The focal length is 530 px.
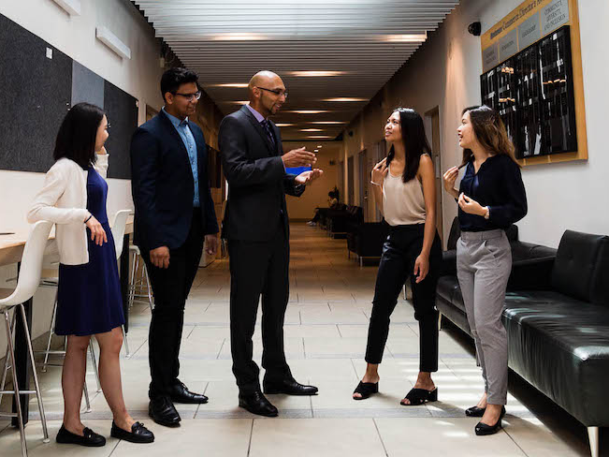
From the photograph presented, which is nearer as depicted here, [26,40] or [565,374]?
[565,374]

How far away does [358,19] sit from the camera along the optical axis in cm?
646

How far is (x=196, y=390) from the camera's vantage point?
3.05m

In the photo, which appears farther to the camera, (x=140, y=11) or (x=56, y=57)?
(x=140, y=11)

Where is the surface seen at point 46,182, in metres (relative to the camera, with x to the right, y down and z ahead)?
(-1.06, -0.19, 2.13)

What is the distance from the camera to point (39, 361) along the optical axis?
3.67 meters

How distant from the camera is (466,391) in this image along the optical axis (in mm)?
3075

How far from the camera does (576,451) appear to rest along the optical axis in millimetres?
2315

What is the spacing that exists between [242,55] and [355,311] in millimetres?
4397

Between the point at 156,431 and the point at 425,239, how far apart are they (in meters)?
1.60

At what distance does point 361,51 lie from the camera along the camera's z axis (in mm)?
7800

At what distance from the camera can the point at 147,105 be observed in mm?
7320

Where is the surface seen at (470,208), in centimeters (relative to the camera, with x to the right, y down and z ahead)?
(74, -9, 239)

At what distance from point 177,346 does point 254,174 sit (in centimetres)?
101

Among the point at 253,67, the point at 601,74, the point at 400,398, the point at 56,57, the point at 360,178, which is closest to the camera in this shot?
the point at 400,398

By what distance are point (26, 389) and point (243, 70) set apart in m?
7.09

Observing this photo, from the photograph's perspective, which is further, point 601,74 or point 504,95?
point 504,95

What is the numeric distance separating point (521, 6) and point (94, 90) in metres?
4.05

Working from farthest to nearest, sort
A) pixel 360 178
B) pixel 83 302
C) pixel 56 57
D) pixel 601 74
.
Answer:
pixel 360 178
pixel 56 57
pixel 601 74
pixel 83 302

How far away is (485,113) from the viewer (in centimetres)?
254

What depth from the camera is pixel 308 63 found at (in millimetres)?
8408

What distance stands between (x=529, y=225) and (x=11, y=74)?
4316mm

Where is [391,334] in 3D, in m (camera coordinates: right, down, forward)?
(0.72, 0.89, 4.45)
